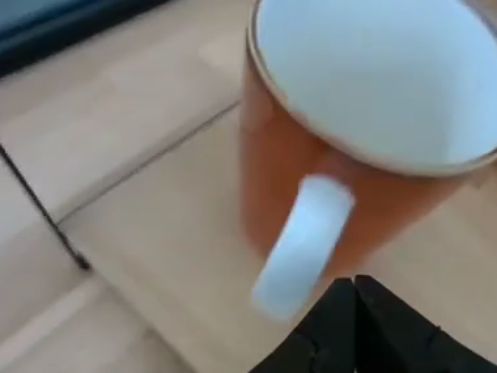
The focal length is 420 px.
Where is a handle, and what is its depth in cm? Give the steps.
Pixel: (325, 202)
Edges: (278, 237), (328, 260)
Size in pixels = sqrt((328 - 278)^2 + (260 - 237)^2) = 55 px
True size ≈ 1.5 cm
Depth = focal length * true size / size in pixels = 420 * 1.5 / 55 = 11.5 cm
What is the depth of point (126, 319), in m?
0.230
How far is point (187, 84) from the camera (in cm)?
31.1
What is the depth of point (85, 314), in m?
0.226
